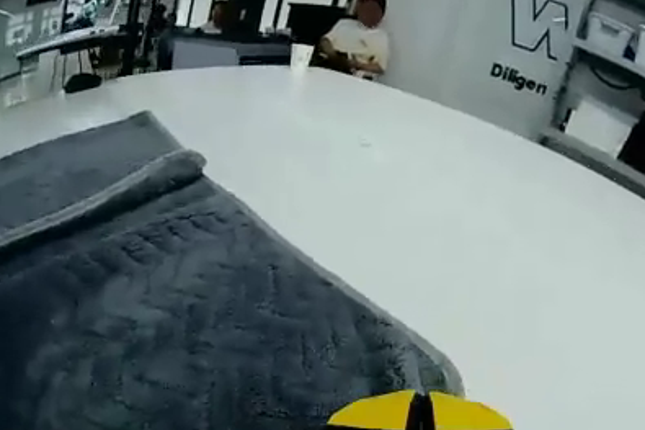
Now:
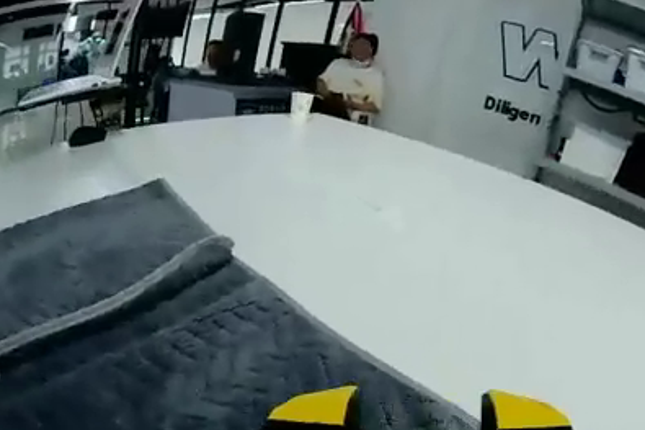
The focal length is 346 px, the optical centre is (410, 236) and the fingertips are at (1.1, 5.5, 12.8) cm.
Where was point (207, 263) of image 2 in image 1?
[174, 177]
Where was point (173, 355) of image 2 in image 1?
[121, 257]
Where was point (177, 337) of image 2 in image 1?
[127, 240]
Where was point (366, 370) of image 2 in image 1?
[318, 284]
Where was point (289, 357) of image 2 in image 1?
[240, 267]
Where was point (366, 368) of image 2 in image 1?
[318, 283]
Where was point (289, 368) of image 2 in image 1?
[237, 278]
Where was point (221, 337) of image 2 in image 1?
[172, 243]
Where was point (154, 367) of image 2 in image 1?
[100, 268]
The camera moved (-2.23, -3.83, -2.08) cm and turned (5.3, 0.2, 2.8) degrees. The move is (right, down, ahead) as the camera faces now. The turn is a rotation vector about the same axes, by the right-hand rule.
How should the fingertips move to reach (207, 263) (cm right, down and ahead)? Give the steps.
In image 1: (174, 177)
Lens distortion: too large to triangulate
Depth by eye: about 24.8 cm
Right of the camera: about -16.7 cm
Down from the camera: about 2.2 cm
From the fingertips = (right, down, depth) - fingertips = (-16.7, 2.2, 24.8) - (1.1, 5.5, 12.8) = (-17.8, -3.3, 12.0) cm
Between the fingers? no
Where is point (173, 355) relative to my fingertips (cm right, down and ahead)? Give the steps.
In image 1: (121, 257)
Lens distortion: too large to triangulate
Depth by eye: about 16.6 cm
Right of the camera: about -14.5 cm
Down from the camera: about 7.3 cm
From the fingertips = (right, down, depth) - fingertips = (-14.5, 7.3, 16.6) - (1.1, 5.5, 12.8) = (-15.6, 1.8, 3.8) cm
Between the fingers? no
